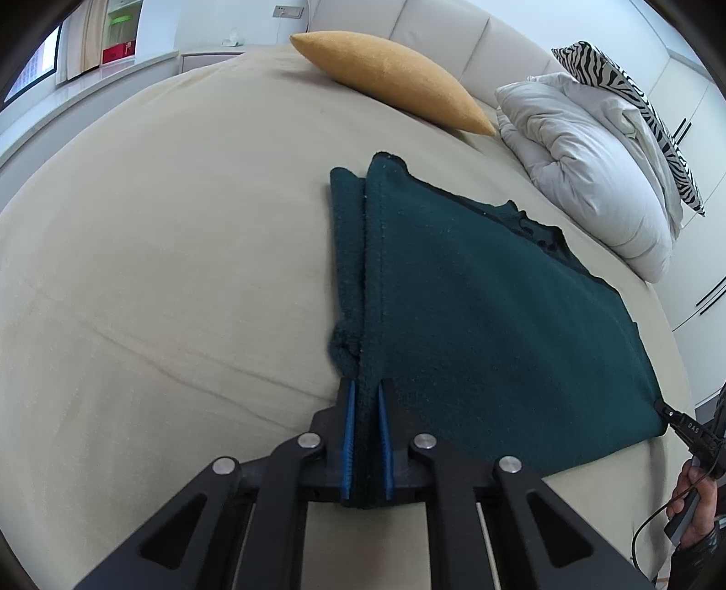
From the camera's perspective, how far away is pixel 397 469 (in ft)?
0.22

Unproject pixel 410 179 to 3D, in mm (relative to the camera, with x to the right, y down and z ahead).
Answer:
(45, -112, 251)

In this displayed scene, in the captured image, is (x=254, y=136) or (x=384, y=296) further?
(x=254, y=136)

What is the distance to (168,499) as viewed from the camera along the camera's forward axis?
0.07m

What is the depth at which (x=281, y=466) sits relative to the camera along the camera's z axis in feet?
0.21

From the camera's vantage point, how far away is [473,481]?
0.195 ft

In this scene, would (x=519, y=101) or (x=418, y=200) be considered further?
(x=519, y=101)

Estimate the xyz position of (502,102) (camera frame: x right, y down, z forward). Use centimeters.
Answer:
(39.9, -56.5, 59.4)

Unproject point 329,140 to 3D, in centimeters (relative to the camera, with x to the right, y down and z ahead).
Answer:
(-3.6, -16.5, 26.5)

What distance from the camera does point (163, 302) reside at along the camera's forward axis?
0.368ft

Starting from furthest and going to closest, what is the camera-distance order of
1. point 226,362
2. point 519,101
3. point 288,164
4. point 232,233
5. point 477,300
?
1. point 519,101
2. point 288,164
3. point 477,300
4. point 232,233
5. point 226,362

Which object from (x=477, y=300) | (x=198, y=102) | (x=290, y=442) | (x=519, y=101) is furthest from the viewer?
(x=519, y=101)

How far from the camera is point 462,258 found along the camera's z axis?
19.9cm

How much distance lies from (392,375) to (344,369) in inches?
0.94

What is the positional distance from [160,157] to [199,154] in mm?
38

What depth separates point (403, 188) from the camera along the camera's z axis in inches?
9.25

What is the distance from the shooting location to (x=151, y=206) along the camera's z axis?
0.461 feet

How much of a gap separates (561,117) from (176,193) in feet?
2.41

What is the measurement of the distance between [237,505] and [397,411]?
63mm

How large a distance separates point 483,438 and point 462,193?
0.26 metres

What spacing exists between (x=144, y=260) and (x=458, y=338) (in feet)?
0.61

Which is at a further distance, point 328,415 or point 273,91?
point 273,91

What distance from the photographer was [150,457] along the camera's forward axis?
0.07 meters
